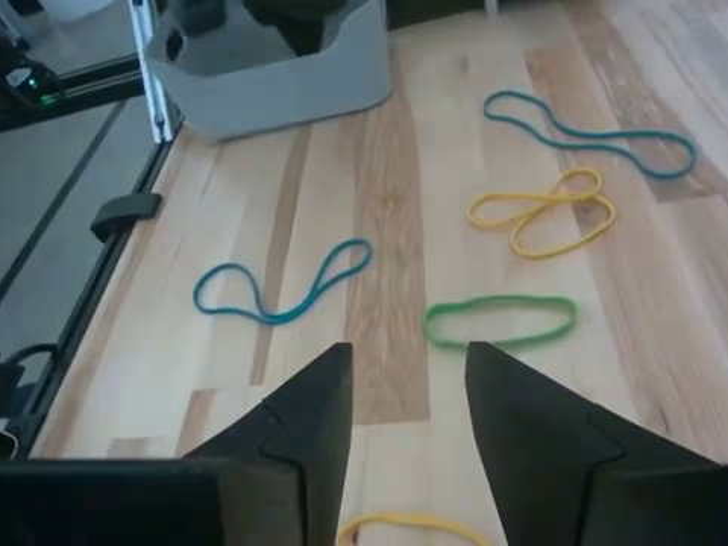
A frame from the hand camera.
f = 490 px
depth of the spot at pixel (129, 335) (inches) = 12.5
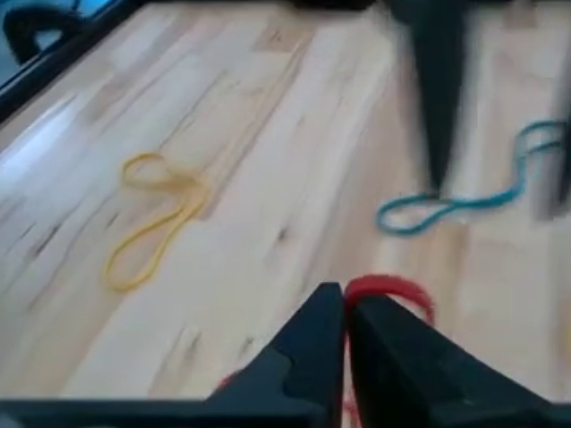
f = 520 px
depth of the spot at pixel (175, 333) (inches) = 10.4
